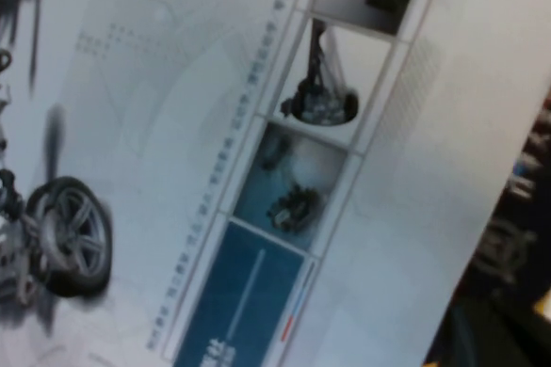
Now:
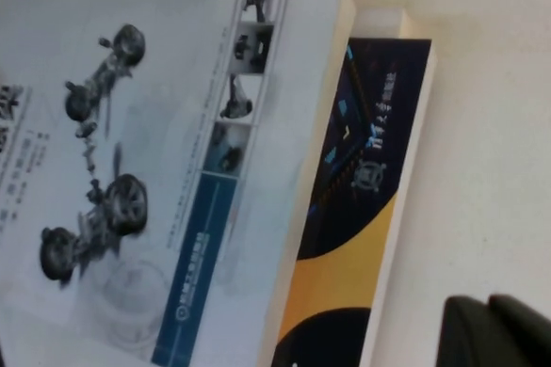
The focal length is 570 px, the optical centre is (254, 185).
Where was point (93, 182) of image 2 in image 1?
[3, 174]
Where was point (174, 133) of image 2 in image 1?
[177, 119]
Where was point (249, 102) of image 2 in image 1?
[351, 95]
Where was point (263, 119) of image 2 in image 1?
[379, 142]
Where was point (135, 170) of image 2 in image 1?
[88, 176]
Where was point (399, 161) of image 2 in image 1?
out of view
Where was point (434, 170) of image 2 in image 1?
out of view
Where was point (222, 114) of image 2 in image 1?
[287, 108]
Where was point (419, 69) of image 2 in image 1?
out of view
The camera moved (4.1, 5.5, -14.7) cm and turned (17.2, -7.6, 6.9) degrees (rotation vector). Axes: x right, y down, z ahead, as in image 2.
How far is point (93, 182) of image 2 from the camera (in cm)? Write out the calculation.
Same point in image 1: (3, 174)
Lens distortion: small
Without the rotation = (3, 174) rotated by (-17.2, 7.6, -6.9) degrees = (90, 372)
Parallax in y = 372 - 182 = 190 px
Pixels from centre = 372 - 185 = 187 px
Depth = (focal length * move down - pixels from centre * move ahead) / parallax = (570 * 5.5 - 187 * (-14.7)) / 190 = (3135 - (-2748.9)) / 190 = 5883.9 / 190 = 31.0 cm
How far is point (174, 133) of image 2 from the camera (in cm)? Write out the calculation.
Same point in image 1: (177, 119)
Lens distortion: small
Without the rotation = (177, 119) rotated by (-17.2, 7.6, -6.9) degrees = (256, 297)
Parallax in y = 297 - 133 = 164 px
Pixels from centre = 297 - 185 = 112 px
Depth = (focal length * move down - pixels from centre * move ahead) / parallax = (570 * 5.5 - 112 * (-14.7)) / 164 = (3135 - (-1646.4)) / 164 = 4781.4 / 164 = 29.2 cm
